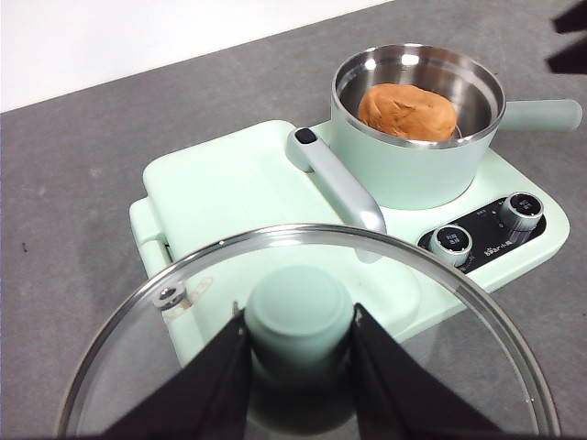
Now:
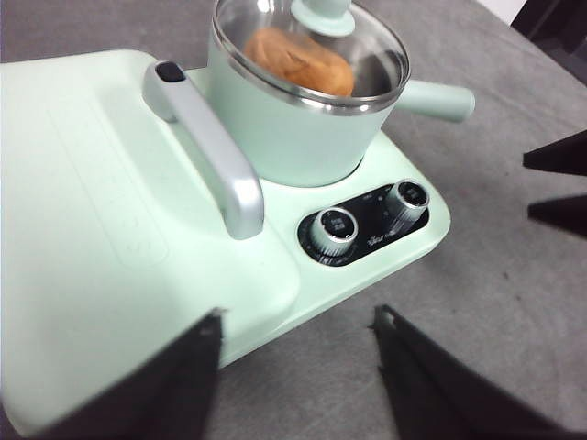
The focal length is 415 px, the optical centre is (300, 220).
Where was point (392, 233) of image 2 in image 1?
[508, 243]
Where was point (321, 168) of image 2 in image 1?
[433, 192]
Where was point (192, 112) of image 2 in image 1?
[324, 164]
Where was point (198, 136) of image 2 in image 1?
[331, 181]
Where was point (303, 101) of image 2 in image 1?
[411, 142]
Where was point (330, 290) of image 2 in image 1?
[452, 296]
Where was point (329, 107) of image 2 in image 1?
[435, 143]
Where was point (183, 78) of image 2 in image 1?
[316, 138]
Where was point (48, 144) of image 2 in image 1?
[228, 200]
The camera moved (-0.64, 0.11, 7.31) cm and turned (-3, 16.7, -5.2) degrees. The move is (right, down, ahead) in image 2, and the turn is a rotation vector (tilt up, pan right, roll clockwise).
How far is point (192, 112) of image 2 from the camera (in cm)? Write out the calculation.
Match in image 1: (324, 164)
Lens distortion: small
With the camera's turn undone = (324, 164) rotated by (3, -16.7, 5.2) degrees = (207, 137)
Disparity in y = 137 − 112 = 25 px
Pixels from centre = 137 − 220 = -83 px
Depth = (focal length × move down − pixels from centre × move ahead) ÷ disparity = (415 × 0.11 − (-83) × 7.31) ÷ 25 = (45.65 − (-606.73)) ÷ 25 = 652.38 ÷ 25 = 26.1 cm
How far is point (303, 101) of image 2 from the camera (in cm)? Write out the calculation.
Match in image 1: (411, 142)
Lens distortion: small
With the camera's turn undone = (411, 142) rotated by (3, -16.7, 5.2) degrees = (295, 127)
Disparity in y = 127 − 101 = 26 px
Pixels from centre = 127 − 220 = -93 px
Depth = (focal length × move down − pixels from centre × move ahead) ÷ disparity = (415 × 0.11 − (-93) × 7.31) ÷ 26 = (45.65 − (-679.83)) ÷ 26 = 725.48 ÷ 26 = 27.9 cm
